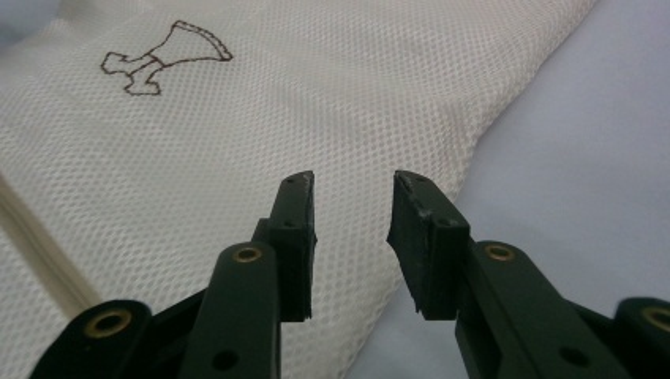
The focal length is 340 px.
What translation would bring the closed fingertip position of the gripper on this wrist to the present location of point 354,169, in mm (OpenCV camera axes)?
(2, -17, 68)

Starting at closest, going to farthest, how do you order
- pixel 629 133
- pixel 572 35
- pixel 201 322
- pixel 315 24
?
1. pixel 201 322
2. pixel 629 133
3. pixel 572 35
4. pixel 315 24

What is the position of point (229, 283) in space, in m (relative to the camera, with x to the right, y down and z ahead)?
(-0.019, 0.018, 0.064)

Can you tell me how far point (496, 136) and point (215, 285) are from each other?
0.16 meters

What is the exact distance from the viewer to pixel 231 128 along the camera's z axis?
0.21 m

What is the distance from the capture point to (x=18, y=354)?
0.482ft

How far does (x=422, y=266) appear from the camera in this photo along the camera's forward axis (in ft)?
0.25

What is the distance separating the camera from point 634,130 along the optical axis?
0.545 ft

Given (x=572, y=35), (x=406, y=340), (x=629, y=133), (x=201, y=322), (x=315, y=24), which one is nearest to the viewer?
(x=201, y=322)

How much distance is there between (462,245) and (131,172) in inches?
7.59

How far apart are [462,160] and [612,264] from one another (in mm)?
74

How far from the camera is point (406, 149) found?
0.595 ft

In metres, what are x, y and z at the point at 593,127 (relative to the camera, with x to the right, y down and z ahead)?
(0.130, -0.031, 0.171)

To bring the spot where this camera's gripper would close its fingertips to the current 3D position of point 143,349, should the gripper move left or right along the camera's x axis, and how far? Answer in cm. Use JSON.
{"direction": "left", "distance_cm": 4.0}

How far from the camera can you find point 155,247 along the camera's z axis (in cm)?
17.1

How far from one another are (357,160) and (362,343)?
0.09 metres

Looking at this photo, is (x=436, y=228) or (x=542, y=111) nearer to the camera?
(x=436, y=228)

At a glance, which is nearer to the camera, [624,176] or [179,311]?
[179,311]

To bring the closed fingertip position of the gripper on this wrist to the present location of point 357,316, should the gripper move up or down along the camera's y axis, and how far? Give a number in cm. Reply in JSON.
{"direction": "down", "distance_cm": 4.6}

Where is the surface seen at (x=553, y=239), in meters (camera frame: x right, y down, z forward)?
(0.093, 0.021, 0.145)

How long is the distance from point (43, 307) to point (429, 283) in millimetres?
179

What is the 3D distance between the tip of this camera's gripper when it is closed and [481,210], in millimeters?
74

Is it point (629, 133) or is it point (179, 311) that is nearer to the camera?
point (179, 311)

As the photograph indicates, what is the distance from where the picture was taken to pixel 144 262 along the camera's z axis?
0.17 m

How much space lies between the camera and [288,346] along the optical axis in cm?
13.9

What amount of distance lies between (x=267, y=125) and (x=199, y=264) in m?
0.09

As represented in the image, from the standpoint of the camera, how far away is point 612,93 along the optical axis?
0.18 metres
